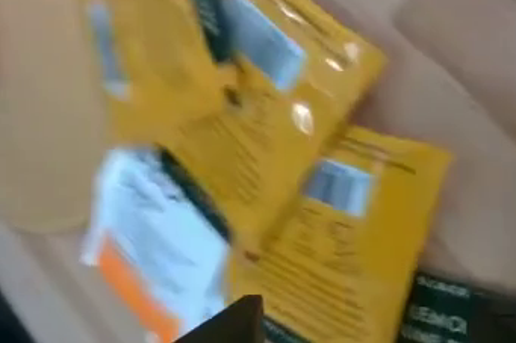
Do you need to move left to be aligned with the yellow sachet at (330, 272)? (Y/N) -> Y.
